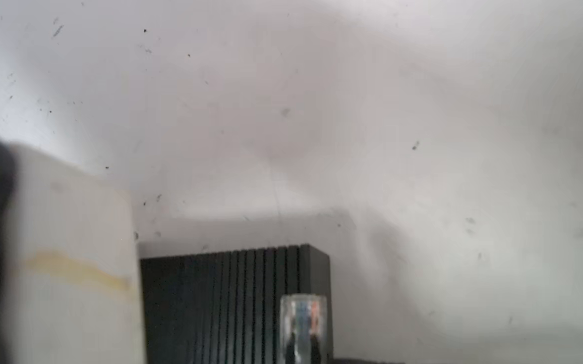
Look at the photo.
- is pixel (356, 106) further away than 6 centimeters from cam
Return a boolean.
- True
- checking depth order, pixel (412, 188) or pixel (376, 63) nearer the camera?
- Pixel (412, 188)
- closest to cam between pixel (507, 306) and pixel (437, 178)?
- Pixel (507, 306)
- What depth would a depth sensor at the camera report for pixel (513, 138)? Round it.
- 12 centimeters
- What's the camera depth reading for pixel (386, 107)? Round it.
- 14 centimeters
